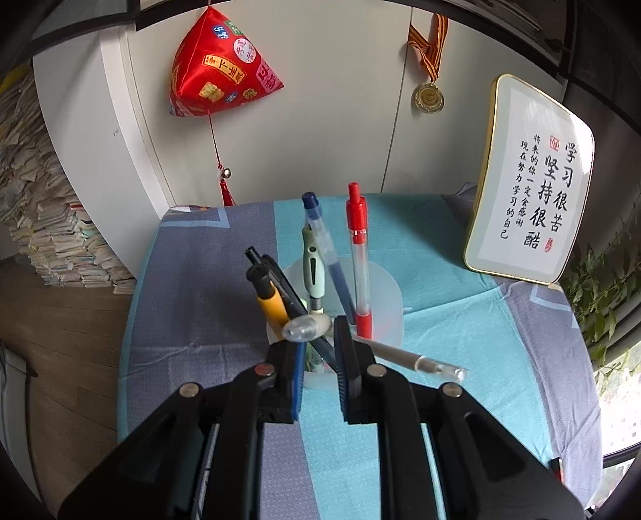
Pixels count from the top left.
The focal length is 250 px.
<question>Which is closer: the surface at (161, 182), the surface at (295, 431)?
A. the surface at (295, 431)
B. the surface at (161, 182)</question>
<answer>A</answer>
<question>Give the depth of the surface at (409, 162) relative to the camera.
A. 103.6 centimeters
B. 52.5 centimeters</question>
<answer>B</answer>
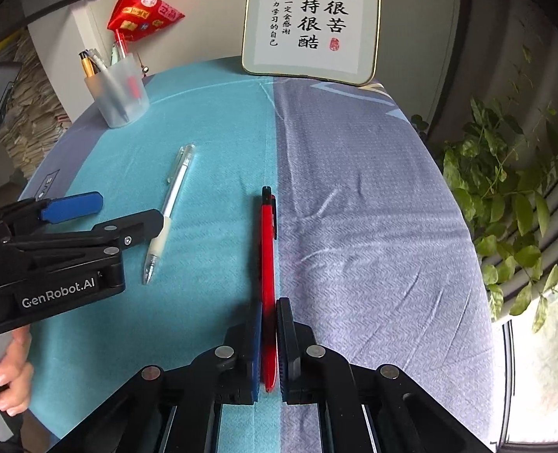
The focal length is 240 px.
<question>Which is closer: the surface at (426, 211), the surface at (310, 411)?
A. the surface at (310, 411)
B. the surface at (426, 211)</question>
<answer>A</answer>
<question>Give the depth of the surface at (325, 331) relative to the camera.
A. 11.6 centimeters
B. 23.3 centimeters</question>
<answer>A</answer>
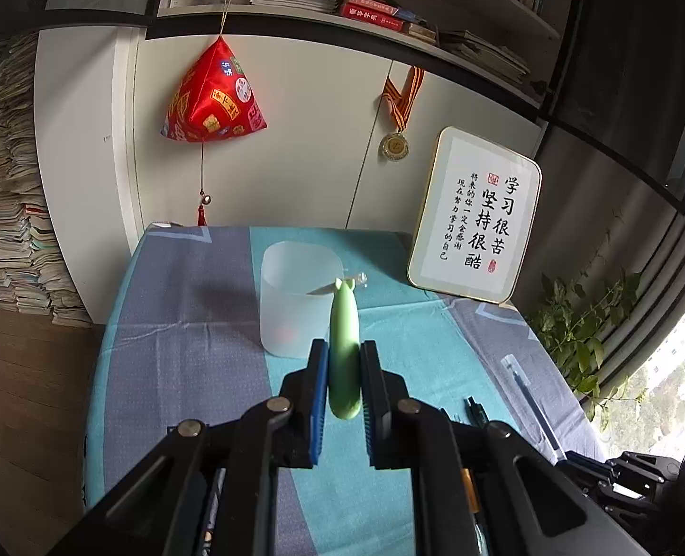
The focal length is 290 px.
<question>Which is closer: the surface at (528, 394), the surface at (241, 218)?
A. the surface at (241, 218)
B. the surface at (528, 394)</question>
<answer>B</answer>
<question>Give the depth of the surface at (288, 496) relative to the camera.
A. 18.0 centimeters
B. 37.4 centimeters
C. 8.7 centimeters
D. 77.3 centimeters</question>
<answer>A</answer>
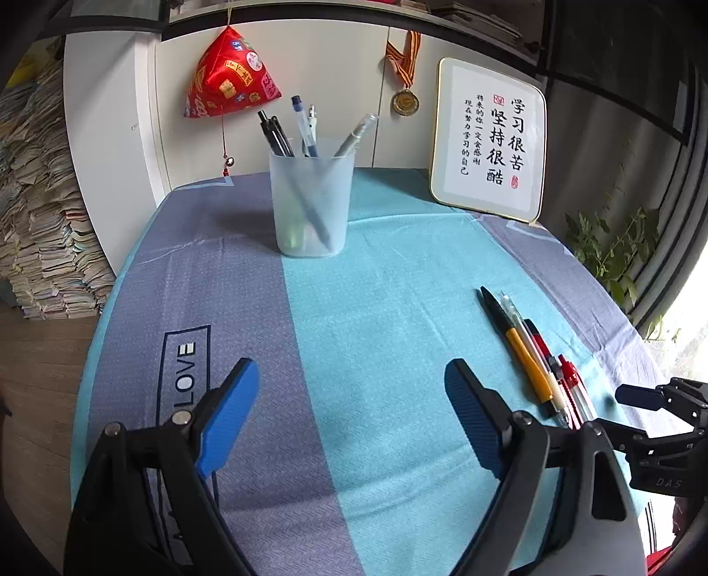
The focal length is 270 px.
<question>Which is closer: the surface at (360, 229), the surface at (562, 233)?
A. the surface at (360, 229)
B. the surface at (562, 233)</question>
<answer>A</answer>
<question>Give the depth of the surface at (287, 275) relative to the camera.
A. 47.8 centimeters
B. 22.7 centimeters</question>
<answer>B</answer>
